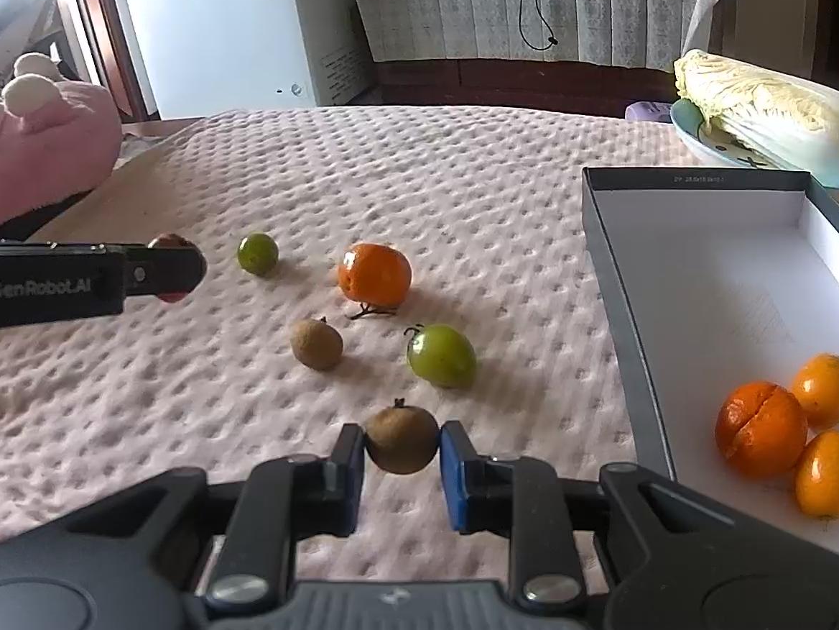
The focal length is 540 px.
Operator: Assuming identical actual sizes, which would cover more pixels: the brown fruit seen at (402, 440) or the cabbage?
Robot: the brown fruit
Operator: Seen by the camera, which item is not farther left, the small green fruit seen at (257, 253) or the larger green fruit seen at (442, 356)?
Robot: the larger green fruit
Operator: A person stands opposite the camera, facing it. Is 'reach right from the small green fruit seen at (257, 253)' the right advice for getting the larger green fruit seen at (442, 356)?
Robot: no
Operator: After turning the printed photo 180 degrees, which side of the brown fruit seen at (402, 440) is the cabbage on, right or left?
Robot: left
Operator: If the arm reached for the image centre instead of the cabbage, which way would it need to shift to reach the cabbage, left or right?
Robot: right
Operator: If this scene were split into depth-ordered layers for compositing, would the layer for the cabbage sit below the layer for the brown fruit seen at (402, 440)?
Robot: yes
